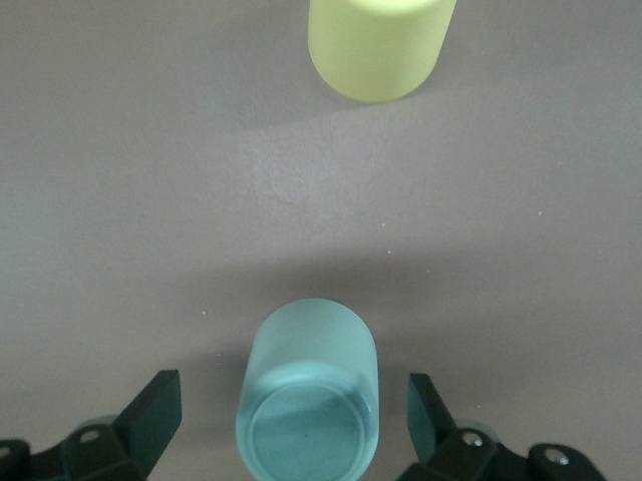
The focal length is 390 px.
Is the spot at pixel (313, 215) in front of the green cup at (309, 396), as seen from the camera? no
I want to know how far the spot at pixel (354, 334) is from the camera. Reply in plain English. That's 19.4 centimeters.
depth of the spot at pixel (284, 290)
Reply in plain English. It's 22.8 centimeters away.
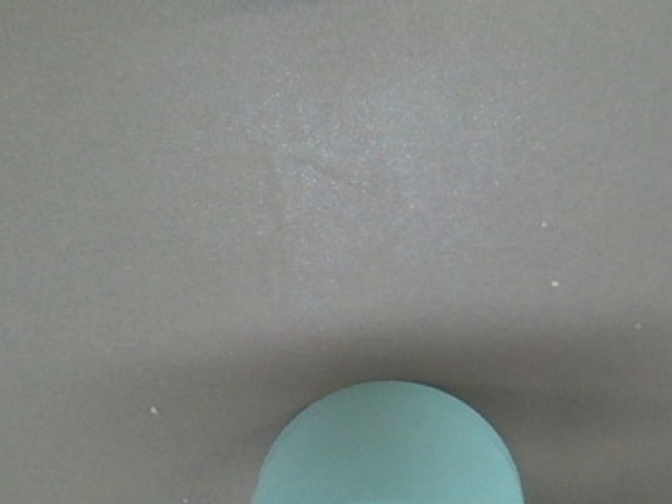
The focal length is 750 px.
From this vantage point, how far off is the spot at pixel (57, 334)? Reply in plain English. The spot at pixel (57, 334) sits about 21.1 centimeters away.
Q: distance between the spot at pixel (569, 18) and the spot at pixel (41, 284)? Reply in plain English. Roughly 15.9 centimeters.
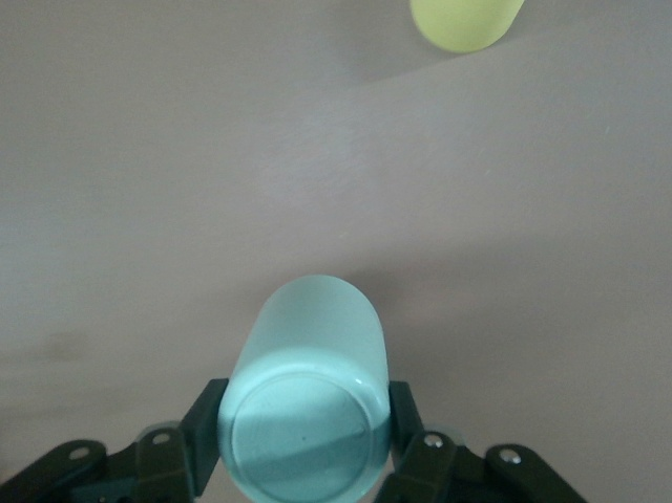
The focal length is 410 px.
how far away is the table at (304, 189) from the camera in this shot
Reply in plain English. Roughly 29.9 centimeters.
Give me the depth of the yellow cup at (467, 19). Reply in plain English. The depth is 24.8 centimeters.
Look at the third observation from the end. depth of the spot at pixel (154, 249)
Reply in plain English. 22.9 centimeters, roughly.
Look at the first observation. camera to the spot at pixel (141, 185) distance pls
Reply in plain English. 22.7 centimeters, roughly.
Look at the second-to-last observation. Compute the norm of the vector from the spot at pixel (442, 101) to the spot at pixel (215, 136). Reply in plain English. I'd say 6.1 centimeters.
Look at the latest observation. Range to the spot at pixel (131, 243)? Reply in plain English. Roughly 30.8 centimeters from the viewpoint.
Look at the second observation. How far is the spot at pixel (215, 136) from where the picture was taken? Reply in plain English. 20.7 centimeters.
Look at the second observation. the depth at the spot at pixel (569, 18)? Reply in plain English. About 19.7 centimeters.
